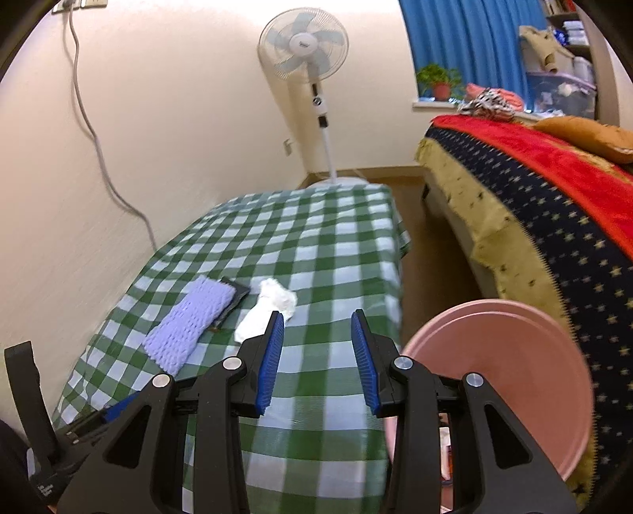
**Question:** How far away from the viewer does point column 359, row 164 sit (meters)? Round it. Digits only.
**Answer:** 1.45

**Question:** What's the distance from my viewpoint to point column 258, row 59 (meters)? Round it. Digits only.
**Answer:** 0.84

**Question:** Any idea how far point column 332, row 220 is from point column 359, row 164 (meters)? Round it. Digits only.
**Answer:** 1.19

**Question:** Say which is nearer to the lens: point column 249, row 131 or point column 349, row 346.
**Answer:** point column 349, row 346

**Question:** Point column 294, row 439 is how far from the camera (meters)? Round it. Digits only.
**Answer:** 0.15

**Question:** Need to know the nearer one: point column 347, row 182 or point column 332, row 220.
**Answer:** point column 332, row 220

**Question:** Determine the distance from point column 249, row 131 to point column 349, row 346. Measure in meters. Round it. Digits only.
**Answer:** 0.90

